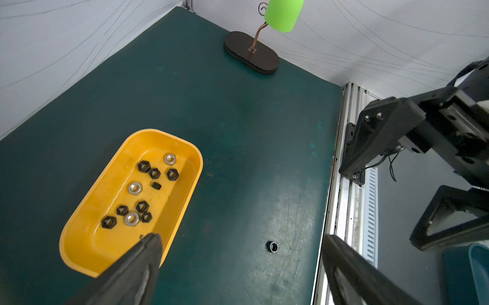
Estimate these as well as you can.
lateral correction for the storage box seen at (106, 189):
Left
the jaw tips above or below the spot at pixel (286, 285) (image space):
Above
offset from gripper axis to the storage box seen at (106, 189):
Left: 0.258 metres and down: 0.127 metres
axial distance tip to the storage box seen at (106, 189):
0.194 metres
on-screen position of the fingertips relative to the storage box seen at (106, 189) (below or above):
Below
